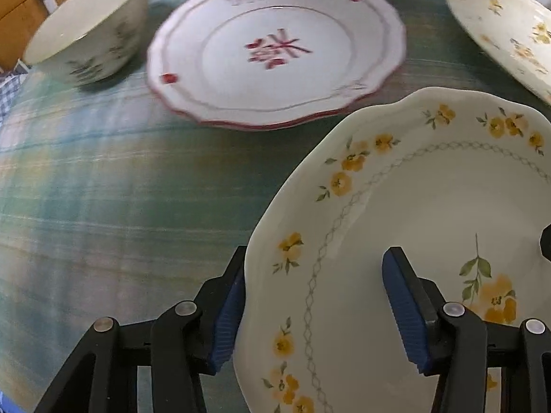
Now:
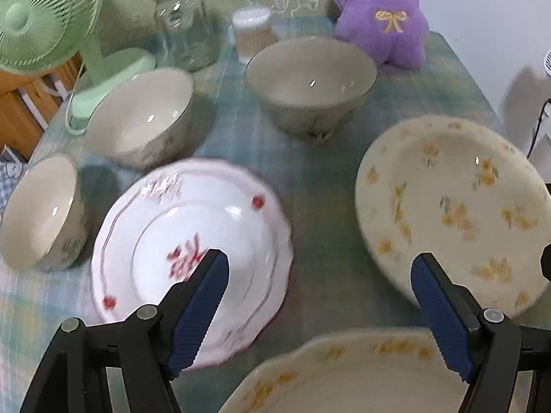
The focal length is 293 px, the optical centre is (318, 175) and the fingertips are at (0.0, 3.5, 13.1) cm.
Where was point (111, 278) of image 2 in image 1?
[175, 61]
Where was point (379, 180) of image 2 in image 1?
[465, 1]
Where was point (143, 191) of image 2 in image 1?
out of view
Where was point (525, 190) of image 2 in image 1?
out of view
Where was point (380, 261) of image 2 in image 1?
[482, 45]
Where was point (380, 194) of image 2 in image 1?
[469, 8]
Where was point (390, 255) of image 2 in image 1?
[490, 44]
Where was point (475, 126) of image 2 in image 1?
out of view
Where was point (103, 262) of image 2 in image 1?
[167, 46]
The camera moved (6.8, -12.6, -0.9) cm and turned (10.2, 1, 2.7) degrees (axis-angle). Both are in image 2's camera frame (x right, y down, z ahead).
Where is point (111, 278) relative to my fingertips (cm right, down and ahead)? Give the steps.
Same point in image 1: (175, 61)
Lens distortion: too large to triangulate
Depth ~ 18.5 cm
Right of the camera ~ -17.0 cm
Down from the camera ~ 8.4 cm
From the fingertips = (right, down, depth) - fingertips = (-17.0, 8.4, 18.5) - (0.0, 3.5, 13.1) = (-17.0, 4.9, 5.4) cm
Would closing now pinch that exact spot? no
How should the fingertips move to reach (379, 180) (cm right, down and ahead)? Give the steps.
Same point in image 1: (465, 1)
Lens distortion: too large to triangulate
Depth ~ 23.6 cm
Right of the camera = (x - centre x) * depth / focal length = (379 - 318) * 23.6 / 293 = 4.9 cm
Down from the camera = (y - centre y) * depth / focal length = (180 - 175) * 23.6 / 293 = 0.4 cm
From the fingertips = (right, down, depth) - fingertips = (4.9, 0.4, 23.6) - (0.0, 3.5, 13.1) = (4.9, -3.1, 10.5) cm
Would closing now pinch that exact spot? no
